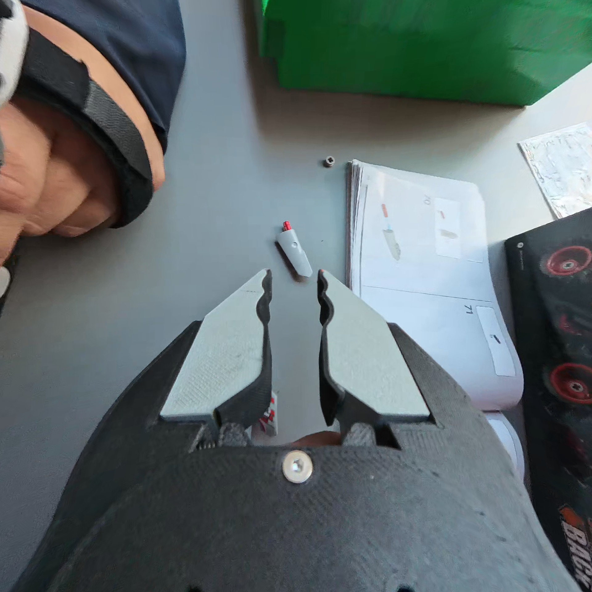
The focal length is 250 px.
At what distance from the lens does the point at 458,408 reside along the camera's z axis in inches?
2.56

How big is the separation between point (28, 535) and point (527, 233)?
0.393m

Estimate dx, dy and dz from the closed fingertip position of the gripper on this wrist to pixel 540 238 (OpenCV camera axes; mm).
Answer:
(196, -32, 46)

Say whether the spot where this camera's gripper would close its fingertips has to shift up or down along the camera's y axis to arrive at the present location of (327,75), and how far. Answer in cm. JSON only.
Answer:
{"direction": "up", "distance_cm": 16.5}

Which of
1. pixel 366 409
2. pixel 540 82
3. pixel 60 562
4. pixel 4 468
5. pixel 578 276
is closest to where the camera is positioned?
pixel 60 562

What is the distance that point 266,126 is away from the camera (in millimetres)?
202

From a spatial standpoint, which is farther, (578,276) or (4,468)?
(578,276)

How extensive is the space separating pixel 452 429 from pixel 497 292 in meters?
0.210

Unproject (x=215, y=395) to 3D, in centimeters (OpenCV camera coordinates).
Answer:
(-2.2, 2.7, 6.8)

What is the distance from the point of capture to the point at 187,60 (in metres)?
0.197

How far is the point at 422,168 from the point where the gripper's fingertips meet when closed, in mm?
168

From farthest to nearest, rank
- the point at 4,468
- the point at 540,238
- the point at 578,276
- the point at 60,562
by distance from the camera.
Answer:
the point at 540,238
the point at 578,276
the point at 4,468
the point at 60,562

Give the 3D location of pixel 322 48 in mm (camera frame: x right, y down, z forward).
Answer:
(19, -179, 179)

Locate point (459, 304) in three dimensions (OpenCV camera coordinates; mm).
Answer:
(131, 7, 199)

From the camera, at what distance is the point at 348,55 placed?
186 millimetres

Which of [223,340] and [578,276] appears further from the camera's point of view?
[578,276]

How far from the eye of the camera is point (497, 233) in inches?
8.95

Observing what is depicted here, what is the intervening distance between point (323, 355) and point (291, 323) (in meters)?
0.100

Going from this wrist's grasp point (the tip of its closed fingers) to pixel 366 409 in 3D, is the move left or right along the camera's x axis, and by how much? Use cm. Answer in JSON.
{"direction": "right", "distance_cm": 1.9}

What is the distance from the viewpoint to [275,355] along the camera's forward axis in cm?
17.5

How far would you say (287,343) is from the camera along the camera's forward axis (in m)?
0.177

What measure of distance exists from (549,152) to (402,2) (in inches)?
8.71

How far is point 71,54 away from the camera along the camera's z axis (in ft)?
0.335

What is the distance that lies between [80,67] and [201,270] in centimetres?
10.8

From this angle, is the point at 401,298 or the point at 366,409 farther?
the point at 401,298

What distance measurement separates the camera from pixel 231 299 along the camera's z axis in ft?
0.350

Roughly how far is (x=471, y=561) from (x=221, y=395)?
0.189 ft
